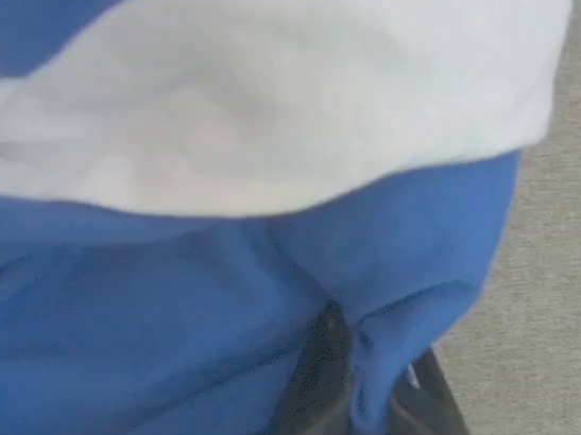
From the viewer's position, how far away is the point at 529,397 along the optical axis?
0.569 ft

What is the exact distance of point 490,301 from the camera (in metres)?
0.172

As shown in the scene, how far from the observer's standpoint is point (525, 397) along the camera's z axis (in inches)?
6.82

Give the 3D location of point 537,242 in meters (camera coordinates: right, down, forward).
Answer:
(0.086, 0.008, 0.174)

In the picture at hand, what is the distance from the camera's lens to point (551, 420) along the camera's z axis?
17.5 centimetres

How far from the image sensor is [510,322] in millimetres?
173

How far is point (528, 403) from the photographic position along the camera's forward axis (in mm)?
174

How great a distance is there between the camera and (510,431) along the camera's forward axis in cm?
17.3

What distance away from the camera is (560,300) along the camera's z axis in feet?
0.575

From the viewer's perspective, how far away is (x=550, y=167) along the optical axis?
17.5cm
